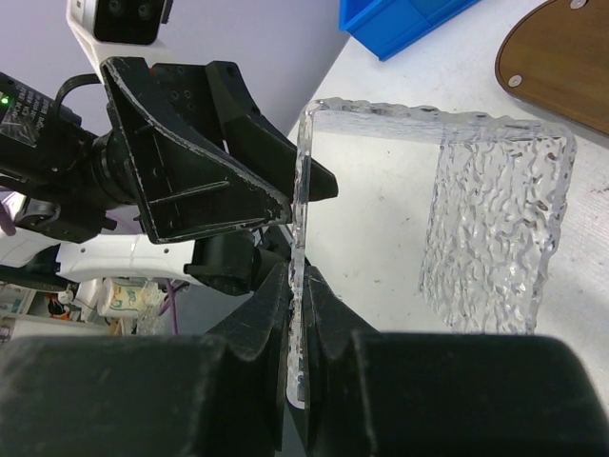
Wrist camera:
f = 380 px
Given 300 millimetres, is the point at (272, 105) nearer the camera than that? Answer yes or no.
No
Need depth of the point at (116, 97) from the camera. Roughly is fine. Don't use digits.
One hundred ninety-three millimetres
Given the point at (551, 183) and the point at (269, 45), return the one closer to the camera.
The point at (551, 183)
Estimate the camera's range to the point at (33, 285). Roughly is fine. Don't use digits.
Four hundred ninety-seven millimetres
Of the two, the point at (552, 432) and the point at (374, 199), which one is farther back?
The point at (374, 199)
